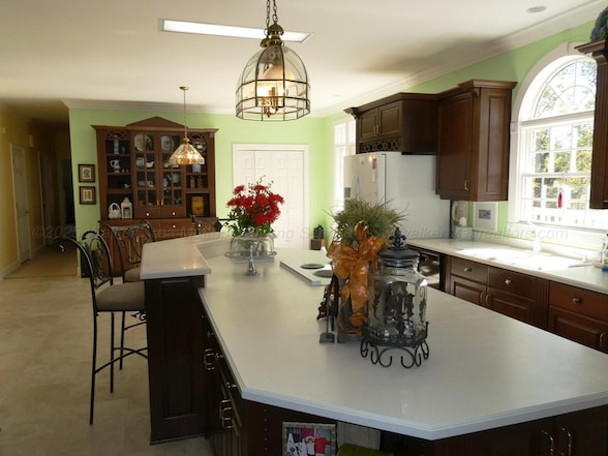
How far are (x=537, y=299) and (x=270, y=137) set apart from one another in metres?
5.95

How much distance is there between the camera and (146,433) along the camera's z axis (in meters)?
2.84

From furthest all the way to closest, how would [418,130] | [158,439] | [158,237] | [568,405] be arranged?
[158,237]
[418,130]
[158,439]
[568,405]

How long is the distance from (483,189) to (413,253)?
312 centimetres

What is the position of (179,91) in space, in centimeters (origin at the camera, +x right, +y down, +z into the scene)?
(-171, -188, 663)

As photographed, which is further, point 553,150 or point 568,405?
point 553,150

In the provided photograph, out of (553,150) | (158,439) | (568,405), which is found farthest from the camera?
(553,150)

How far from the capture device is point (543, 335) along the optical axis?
1.81 metres

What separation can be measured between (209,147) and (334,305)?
6.43m

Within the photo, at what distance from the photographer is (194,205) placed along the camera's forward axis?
311 inches

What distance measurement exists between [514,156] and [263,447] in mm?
3740

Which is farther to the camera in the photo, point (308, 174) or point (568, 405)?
point (308, 174)

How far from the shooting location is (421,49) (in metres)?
4.60

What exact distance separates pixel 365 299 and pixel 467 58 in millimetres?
4031

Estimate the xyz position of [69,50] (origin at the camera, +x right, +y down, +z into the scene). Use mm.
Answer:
(-2176, -1652, 4474)

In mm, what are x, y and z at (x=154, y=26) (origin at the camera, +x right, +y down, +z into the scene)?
(-1183, -1596, 3820)

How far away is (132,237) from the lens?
3.90 metres

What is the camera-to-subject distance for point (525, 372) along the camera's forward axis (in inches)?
56.7

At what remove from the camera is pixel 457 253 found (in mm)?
4107

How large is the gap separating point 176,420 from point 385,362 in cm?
167

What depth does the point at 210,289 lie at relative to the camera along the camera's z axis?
261 centimetres

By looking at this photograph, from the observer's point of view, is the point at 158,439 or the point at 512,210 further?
the point at 512,210

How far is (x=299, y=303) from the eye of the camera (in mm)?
2283
